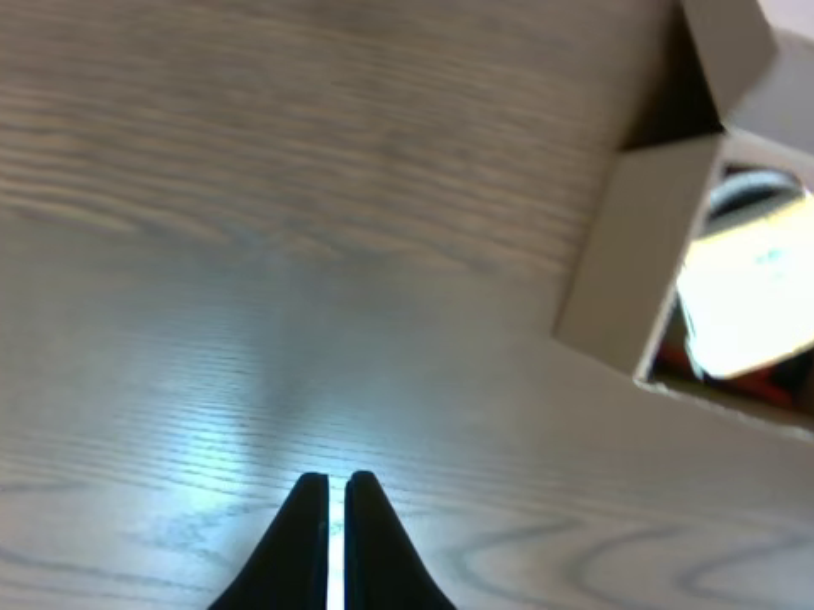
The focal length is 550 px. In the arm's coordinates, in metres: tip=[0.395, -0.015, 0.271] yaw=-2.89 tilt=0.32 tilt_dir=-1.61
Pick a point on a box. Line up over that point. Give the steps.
Box: at (774, 41)
Where the gripper would land: (292, 294)
Offset right in the picture ≈ 0.230 m
Offset up in the picture ≈ 0.138 m
Picture right, in the arm's axes = (cos(yaw), sin(yaw)) = (cos(-2.89), sin(-2.89)) = (-0.969, -0.249)
Picture up, in the arm's axes = (-sin(yaw), cos(yaw)) = (0.249, -0.969)
Move = offset right · picture right + offset up · picture up = 0.230 · (-0.969, -0.249) + 0.138 · (0.249, -0.969) = (-0.189, -0.191) m
Goal = tip + move = (0.395, -0.015) + (-0.189, -0.191) = (0.206, -0.206) m
Length of the move = √((-0.189)² + (-0.191)²) = 0.269 m
Lined up to begin with (within 0.02 m)? 0.269 ≥ 0.02, so no
